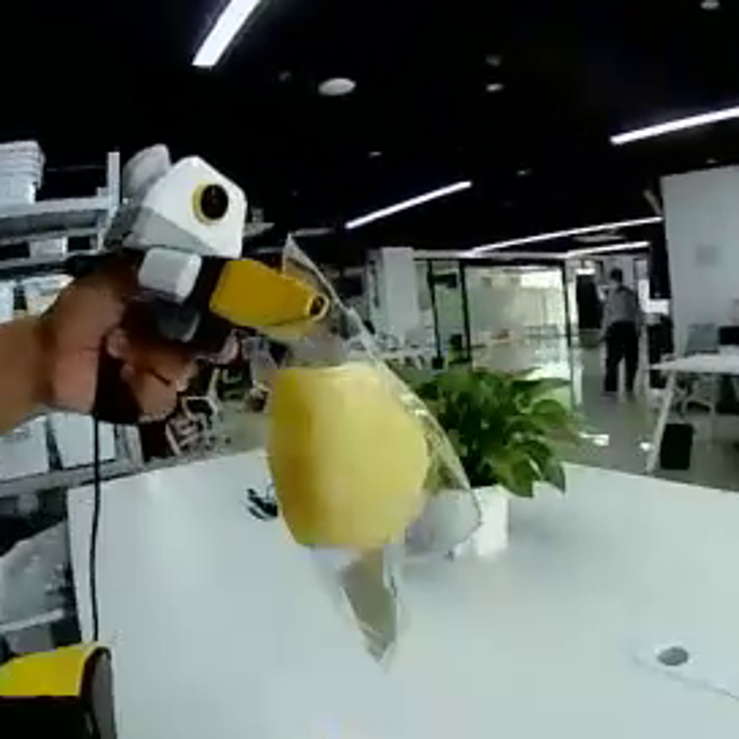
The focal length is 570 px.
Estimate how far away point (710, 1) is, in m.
2.137
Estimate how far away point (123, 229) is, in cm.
28.1
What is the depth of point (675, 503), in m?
1.091
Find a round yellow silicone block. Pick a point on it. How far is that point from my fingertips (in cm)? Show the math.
Where the fingertips would meet: at (500, 635), depth ≈ 12.8 cm
Round yellow silicone block: at (349, 455), depth ≈ 20.5 cm
Ahead = object depth - fingertip depth = 20.5 - 12.8 = 7.7 cm
Right of the fingertips ≈ -4.9 cm
Down from the fingertips ≈ -3.6 cm
Straight-line distance = √(ahead² + right² + down²) = √(7.7² + (-4.9)² + (-3.6)²) = 9.8 cm
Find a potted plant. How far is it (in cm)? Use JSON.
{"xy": [506, 419], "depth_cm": 89.5}
